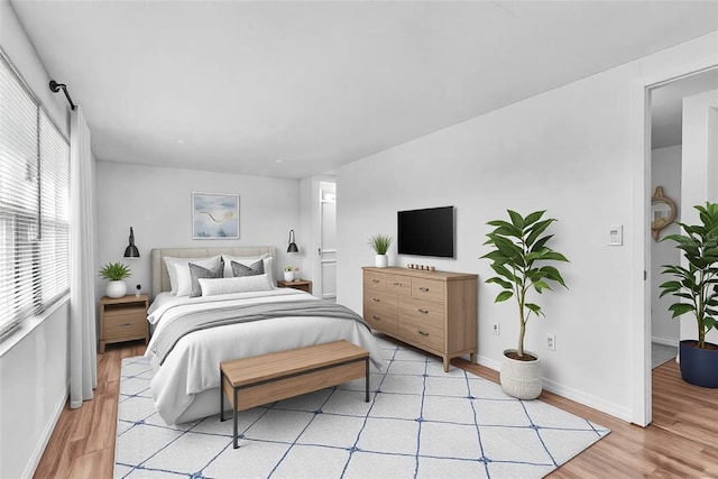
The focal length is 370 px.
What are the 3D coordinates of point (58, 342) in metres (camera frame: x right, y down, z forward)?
(-2.08, 0.72, 2.59)

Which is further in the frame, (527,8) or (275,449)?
(275,449)

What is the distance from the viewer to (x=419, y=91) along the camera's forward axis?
9.43 ft

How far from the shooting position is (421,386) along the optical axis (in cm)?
311

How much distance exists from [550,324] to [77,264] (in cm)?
368

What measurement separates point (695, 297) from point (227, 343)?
393 cm

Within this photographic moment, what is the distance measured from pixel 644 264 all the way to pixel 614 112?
1.05 meters

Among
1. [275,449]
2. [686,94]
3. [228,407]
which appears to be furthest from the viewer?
[686,94]

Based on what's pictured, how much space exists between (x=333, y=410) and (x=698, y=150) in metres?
3.83

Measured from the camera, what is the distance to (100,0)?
1.74 metres

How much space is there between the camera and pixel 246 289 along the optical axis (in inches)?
178

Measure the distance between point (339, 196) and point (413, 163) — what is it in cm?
170

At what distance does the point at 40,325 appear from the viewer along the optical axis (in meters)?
2.16

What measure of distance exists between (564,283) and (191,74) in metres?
3.06

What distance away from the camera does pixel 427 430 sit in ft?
7.93

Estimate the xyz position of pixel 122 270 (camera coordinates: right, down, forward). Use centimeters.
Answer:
(-299, 40, 472)

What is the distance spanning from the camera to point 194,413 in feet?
8.27

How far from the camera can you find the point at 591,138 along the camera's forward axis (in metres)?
2.69

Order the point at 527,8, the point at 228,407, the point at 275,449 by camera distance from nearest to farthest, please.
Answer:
the point at 527,8 < the point at 275,449 < the point at 228,407

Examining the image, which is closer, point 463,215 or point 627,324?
point 627,324

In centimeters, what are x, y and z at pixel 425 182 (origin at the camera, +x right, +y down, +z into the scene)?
(74, -63, 411)

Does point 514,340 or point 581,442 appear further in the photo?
point 514,340

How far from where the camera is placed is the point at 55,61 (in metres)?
2.31
